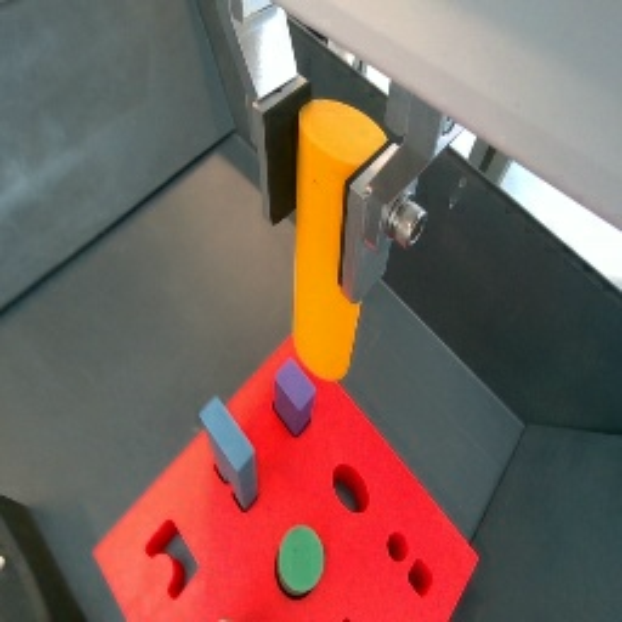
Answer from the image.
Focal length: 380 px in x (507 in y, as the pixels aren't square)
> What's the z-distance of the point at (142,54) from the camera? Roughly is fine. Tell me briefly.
Approximately 20 in.
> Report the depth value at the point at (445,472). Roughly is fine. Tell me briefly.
The point at (445,472) sits about 16 in away.
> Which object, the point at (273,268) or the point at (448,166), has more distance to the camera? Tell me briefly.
I think the point at (273,268).
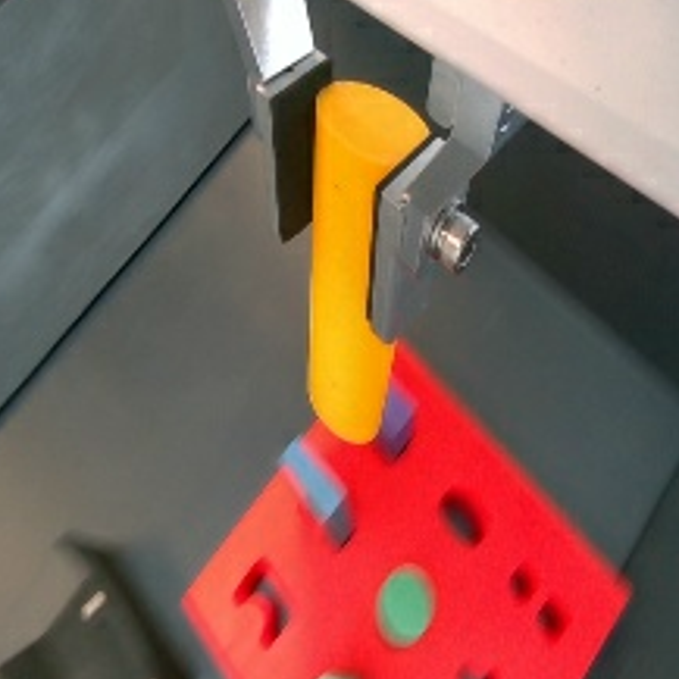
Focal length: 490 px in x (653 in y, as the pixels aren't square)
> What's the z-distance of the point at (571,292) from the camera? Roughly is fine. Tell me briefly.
Approximately 18 in.
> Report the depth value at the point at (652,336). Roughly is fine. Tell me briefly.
The point at (652,336) sits about 17 in away.
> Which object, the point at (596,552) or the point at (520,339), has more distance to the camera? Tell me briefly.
I think the point at (520,339).
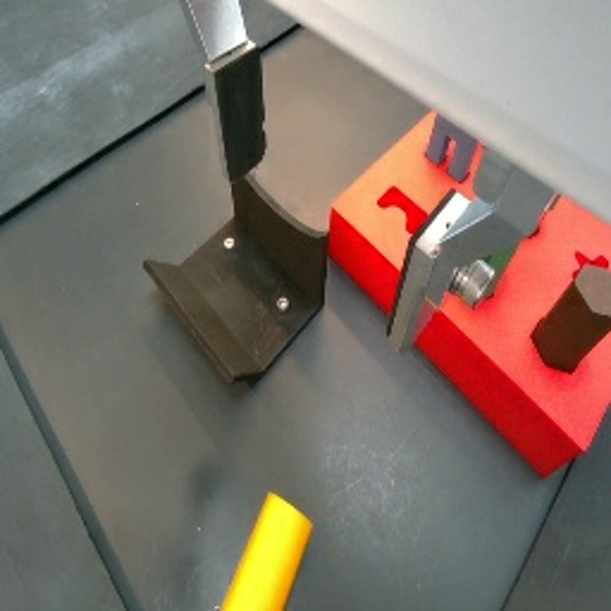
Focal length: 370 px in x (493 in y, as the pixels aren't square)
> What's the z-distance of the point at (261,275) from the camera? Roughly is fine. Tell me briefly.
Approximately 14 in.
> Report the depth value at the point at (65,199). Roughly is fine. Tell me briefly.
The point at (65,199) sits about 16 in away.
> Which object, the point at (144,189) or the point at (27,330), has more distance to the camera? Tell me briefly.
I think the point at (144,189).
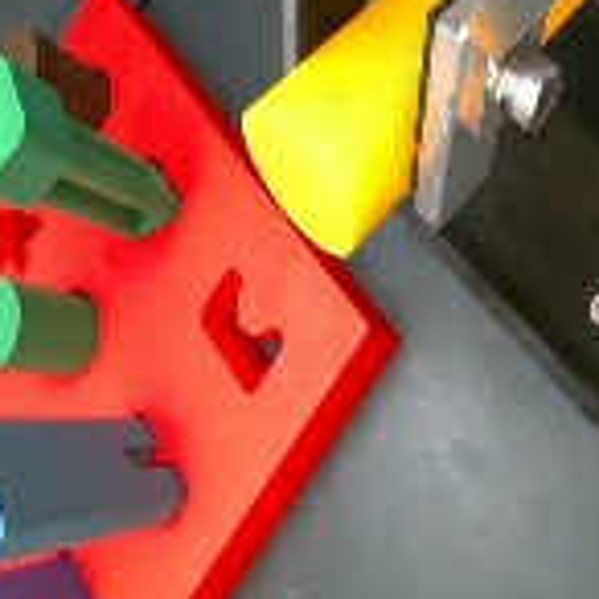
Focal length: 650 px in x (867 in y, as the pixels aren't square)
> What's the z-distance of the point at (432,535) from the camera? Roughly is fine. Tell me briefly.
Approximately 12 in.
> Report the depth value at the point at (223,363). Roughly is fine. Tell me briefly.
The point at (223,363) sits about 12 in away.
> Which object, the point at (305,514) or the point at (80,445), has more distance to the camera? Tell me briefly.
I think the point at (305,514).
